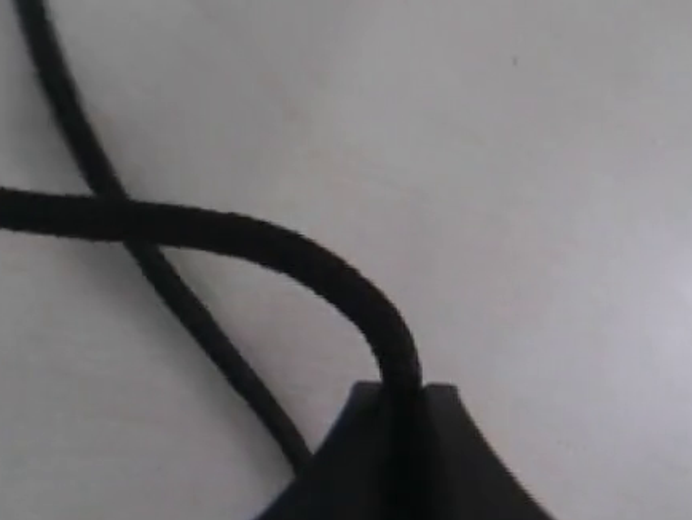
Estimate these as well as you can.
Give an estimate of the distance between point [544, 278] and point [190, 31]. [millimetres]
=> 135 millimetres
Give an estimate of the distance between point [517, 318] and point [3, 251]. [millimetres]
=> 151 millimetres
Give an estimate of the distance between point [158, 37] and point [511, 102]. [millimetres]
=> 106 millimetres
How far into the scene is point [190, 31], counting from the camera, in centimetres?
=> 19.1 centimetres
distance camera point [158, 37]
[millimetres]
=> 188 millimetres
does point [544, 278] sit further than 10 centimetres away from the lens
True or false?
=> true
